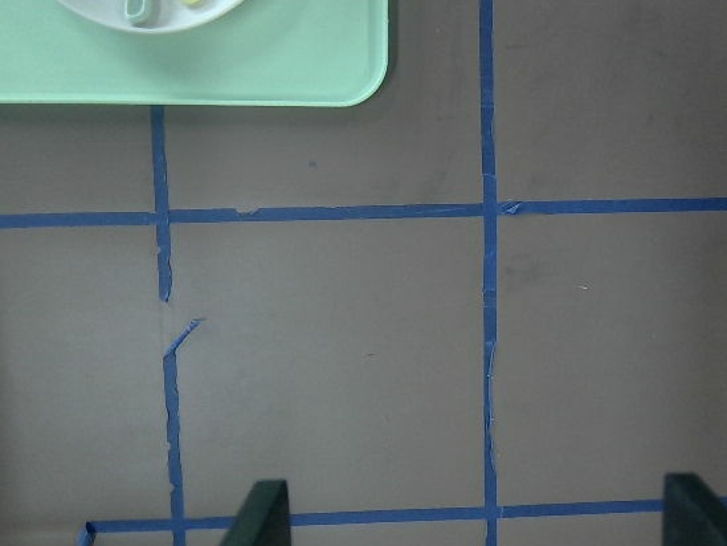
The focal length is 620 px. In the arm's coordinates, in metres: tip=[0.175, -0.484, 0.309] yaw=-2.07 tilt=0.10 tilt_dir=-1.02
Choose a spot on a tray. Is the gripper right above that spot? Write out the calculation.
Tray: pixel (305, 43)
Where the gripper would land: (426, 337)
Error right in the image ≈ -0.085 m
Error up in the image ≈ 0.220 m
Image right, in the arm's axes = (cos(yaw), sin(yaw)) = (cos(-2.07), sin(-2.07)) = (-0.479, -0.878)
Image up, in the arm's axes = (-sin(yaw), cos(yaw)) = (0.878, -0.479)
Move = error right × image right + error up × image up = -0.085 × (-0.479, -0.878) + 0.220 × (0.878, -0.479) = (0.234, -0.031) m
Goal = tip + move = (0.175, -0.484) + (0.234, -0.031) = (0.409, -0.515) m
Length of the move = √(0.234² + (-0.031)²) = 0.236 m
Lined up (within 0.02 m)? 0.236 ≥ 0.02, so no
